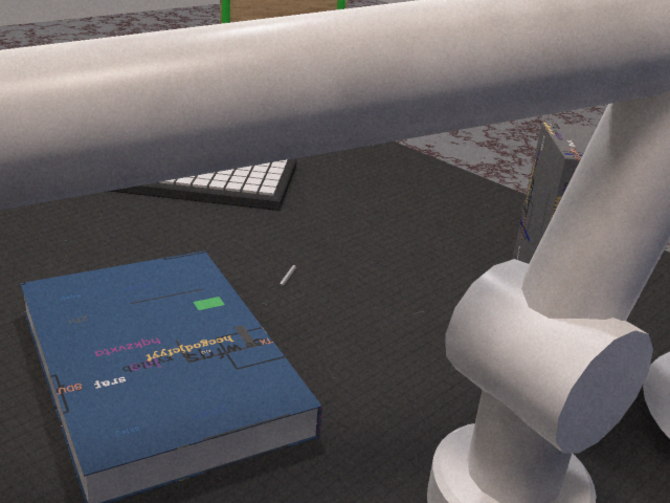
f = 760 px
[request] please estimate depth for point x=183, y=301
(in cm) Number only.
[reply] 62.4
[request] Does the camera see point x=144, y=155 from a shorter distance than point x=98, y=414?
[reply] yes
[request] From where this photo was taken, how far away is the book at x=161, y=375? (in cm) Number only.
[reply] 53.9
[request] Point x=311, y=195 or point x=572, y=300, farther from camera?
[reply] point x=311, y=195
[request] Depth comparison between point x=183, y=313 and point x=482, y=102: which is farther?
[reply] point x=183, y=313
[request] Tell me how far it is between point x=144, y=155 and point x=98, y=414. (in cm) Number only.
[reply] 27.0
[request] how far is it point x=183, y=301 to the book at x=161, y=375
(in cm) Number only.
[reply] 9.8
